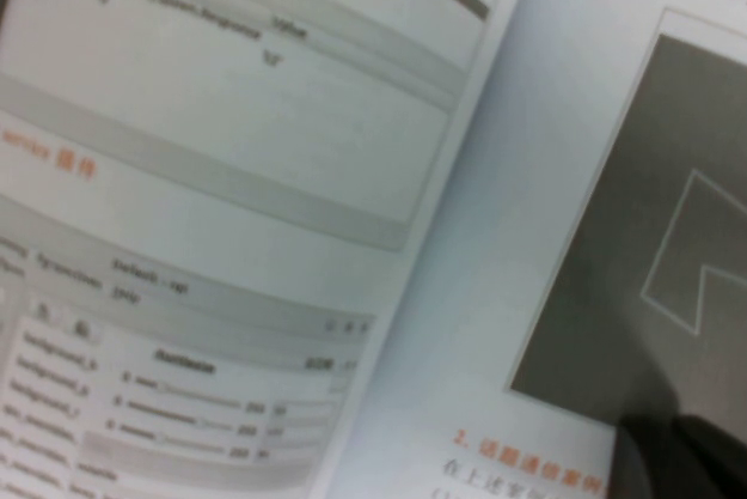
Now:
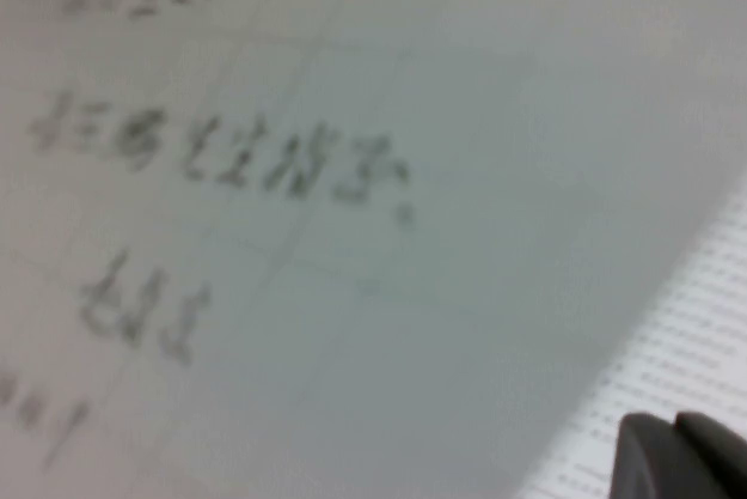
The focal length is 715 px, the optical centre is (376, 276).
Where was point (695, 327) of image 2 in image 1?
out of view
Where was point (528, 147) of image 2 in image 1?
out of view
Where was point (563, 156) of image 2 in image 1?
out of view
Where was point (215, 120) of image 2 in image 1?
out of view
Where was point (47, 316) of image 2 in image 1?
out of view
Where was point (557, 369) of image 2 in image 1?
out of view
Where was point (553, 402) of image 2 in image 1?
out of view
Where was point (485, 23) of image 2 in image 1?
out of view
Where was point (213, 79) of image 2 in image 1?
out of view
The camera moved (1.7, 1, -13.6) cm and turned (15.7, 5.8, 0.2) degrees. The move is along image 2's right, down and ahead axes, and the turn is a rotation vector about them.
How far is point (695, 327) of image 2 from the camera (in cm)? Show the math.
Same point in image 1: out of view, so can't triangulate
Estimated depth ≈ 23.4 cm
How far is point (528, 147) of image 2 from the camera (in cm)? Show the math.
Same point in image 1: out of view, so can't triangulate
Estimated depth ≈ 25.4 cm
